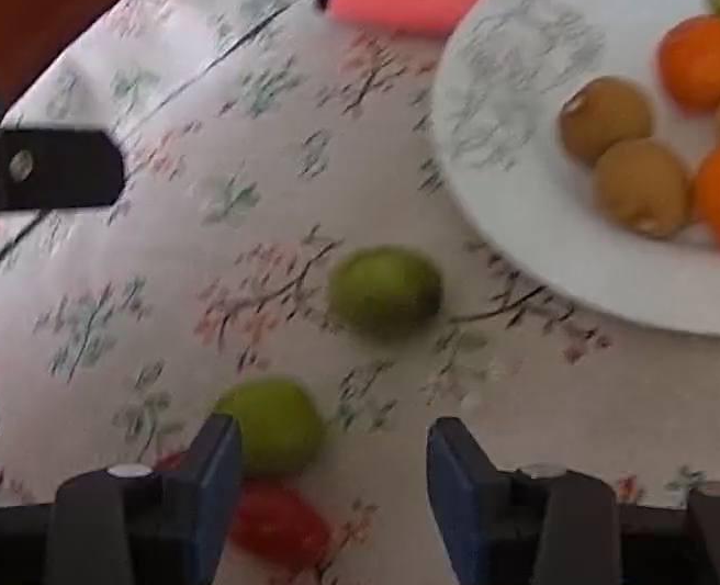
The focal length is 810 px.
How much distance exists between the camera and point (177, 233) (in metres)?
0.310

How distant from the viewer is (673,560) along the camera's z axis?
0.282 ft

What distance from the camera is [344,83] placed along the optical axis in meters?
0.334

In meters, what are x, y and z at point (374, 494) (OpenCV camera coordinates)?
(0.004, 0.054, 0.216)

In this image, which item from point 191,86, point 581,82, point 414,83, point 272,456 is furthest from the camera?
point 191,86

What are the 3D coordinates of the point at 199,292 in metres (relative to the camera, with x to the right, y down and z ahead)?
(-0.057, 0.000, 0.285)

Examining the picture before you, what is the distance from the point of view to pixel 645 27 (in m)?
0.278

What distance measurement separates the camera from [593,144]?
235 millimetres

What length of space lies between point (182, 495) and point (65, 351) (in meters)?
0.211

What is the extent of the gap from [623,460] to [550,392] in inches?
1.15

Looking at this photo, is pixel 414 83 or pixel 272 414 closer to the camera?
pixel 272 414

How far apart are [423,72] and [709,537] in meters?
0.273

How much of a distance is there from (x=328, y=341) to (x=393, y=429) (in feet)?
0.131

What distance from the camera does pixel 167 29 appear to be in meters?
0.389

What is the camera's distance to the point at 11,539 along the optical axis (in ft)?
0.277

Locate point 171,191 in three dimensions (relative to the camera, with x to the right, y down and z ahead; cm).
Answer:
(-7.7, -4.1, 32.9)

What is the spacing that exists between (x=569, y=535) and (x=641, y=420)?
0.416 feet

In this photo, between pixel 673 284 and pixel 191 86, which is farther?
pixel 191 86

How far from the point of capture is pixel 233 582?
213 mm

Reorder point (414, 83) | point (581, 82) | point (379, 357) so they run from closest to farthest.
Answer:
point (379, 357), point (581, 82), point (414, 83)

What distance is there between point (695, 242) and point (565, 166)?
0.171ft

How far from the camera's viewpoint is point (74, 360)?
288 mm

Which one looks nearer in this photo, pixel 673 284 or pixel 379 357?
pixel 673 284
